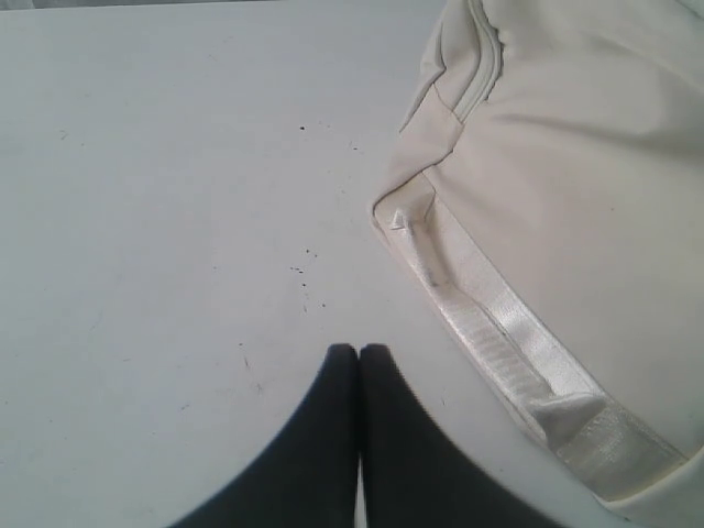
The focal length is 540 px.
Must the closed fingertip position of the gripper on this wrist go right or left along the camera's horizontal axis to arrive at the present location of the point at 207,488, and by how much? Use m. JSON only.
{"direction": "left", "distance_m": 0.061}

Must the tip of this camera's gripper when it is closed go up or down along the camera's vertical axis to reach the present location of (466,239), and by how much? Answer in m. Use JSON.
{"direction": "up", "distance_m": 0.032}

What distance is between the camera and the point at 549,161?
0.847 ft

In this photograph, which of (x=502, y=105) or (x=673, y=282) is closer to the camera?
(x=673, y=282)

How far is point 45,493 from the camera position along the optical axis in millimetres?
227

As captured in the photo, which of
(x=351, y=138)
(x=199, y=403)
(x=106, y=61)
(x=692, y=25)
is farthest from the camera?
(x=106, y=61)

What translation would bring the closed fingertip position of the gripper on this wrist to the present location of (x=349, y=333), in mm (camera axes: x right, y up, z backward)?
(-2, -17, -163)

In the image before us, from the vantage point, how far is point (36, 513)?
22.1 centimetres

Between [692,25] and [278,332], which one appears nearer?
[692,25]

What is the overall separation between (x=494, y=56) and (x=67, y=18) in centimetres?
56.2

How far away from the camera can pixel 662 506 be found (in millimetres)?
201

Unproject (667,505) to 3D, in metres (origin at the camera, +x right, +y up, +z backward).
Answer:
(0.116, -0.097, -0.200)

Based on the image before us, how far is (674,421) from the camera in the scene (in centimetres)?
19.4

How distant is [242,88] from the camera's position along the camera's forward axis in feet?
1.620

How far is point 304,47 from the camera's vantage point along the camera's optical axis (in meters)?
0.555

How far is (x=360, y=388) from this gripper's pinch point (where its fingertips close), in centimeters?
2.6

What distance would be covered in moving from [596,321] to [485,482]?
6.72 inches

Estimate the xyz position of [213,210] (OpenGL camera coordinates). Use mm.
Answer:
(-91, 20, -363)

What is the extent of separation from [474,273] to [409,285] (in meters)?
0.049

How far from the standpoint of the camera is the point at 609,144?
234mm

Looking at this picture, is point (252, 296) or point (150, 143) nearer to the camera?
point (252, 296)

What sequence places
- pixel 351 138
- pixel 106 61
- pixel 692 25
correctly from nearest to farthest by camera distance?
pixel 692 25
pixel 351 138
pixel 106 61

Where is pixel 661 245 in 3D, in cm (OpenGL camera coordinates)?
(12.0, -0.2, -21.2)

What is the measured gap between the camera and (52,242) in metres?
0.345

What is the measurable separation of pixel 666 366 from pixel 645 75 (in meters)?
0.112

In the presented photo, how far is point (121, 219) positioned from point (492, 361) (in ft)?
0.837

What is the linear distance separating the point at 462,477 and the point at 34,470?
23.3cm
